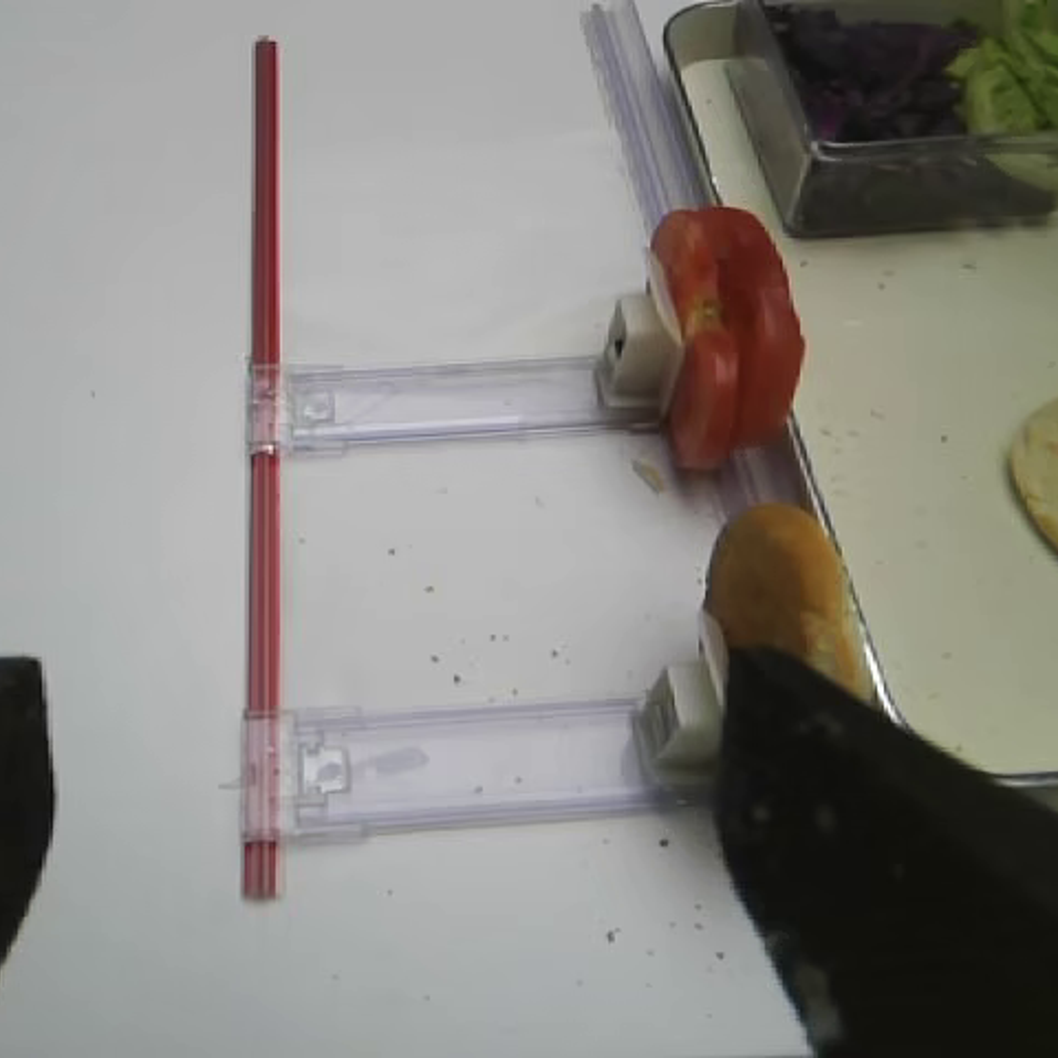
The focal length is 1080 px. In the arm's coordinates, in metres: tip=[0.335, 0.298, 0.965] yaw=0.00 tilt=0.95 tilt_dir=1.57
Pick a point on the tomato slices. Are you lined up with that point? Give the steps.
Tomato slices: at (728, 336)
Going straight down, the gripper lands at: (372, 1001)
Gap right in the image ≈ 0.112 m
Gap up in the image ≈ 0.180 m
Image right, in the arm's axes = (cos(yaw), sin(yaw)) = (cos(0.00), sin(0.00)) = (1.000, 0.000)
Image up, in the arm's axes = (-sin(yaw), cos(yaw)) = (0.000, 1.000)
Move = gap right × image right + gap up × image up = 0.112 × (1.000, 0.000) + 0.180 × (0.000, 1.000) = (0.112, 0.180) m
New position = tip + move = (0.335, 0.298) + (0.112, 0.180) = (0.447, 0.478) m
Length of the move = √(0.112² + 0.180²) = 0.212 m
Lined up (within 0.02 m)? 0.212 ≥ 0.02, so no
